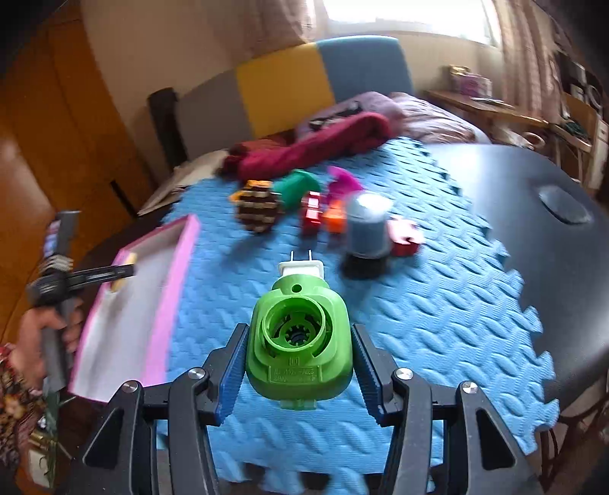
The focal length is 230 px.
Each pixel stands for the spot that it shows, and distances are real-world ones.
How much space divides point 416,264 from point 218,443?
235 millimetres

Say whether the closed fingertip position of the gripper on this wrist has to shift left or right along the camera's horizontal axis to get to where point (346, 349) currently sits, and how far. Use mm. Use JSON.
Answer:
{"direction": "right", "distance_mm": 20}

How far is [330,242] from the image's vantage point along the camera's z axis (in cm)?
25.4

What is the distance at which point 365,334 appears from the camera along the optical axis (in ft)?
0.337

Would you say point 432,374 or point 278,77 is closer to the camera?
point 432,374

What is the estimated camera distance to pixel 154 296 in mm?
276

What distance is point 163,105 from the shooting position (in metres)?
0.877

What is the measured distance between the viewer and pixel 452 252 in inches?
7.86

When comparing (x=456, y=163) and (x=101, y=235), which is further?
(x=101, y=235)

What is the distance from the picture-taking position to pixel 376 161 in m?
0.366

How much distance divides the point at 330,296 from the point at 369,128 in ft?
1.200

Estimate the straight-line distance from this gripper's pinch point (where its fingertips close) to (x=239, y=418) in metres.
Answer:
0.098

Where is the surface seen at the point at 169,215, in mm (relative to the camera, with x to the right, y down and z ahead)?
(-290, -113, 460)

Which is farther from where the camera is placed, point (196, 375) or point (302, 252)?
point (302, 252)

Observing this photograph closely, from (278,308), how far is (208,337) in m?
0.141

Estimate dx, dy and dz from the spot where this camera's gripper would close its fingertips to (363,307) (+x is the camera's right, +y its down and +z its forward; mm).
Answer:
(53, -1, 61)

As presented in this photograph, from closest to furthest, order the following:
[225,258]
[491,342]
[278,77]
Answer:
[491,342]
[225,258]
[278,77]

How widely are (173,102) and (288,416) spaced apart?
4.688 feet

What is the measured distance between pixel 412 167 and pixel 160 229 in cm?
44.0

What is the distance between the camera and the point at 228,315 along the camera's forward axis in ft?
0.735

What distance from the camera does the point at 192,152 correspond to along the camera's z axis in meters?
0.981

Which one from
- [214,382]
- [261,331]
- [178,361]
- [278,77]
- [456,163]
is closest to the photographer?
[214,382]

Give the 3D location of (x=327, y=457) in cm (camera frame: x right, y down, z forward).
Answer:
(1.9, 12.8, 11.7)

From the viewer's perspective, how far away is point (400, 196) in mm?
281

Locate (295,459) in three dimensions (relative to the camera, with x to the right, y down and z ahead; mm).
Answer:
(-2, 133, 120)

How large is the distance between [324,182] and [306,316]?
0.292 metres

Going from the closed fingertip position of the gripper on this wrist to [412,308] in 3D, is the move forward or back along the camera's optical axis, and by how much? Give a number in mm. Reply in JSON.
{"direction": "forward", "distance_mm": 47}
